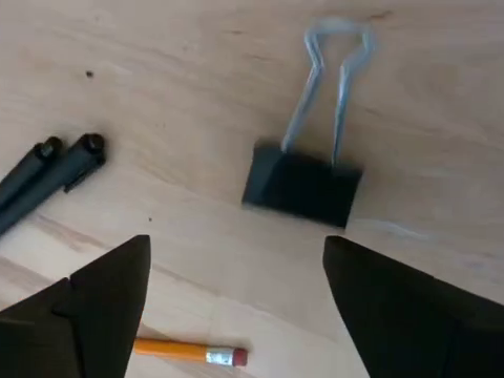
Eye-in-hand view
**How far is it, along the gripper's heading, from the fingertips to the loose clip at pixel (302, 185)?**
6 mm.

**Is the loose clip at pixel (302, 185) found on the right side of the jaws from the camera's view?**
Yes.

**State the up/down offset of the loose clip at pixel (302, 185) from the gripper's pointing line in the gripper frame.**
Up: 19 mm.

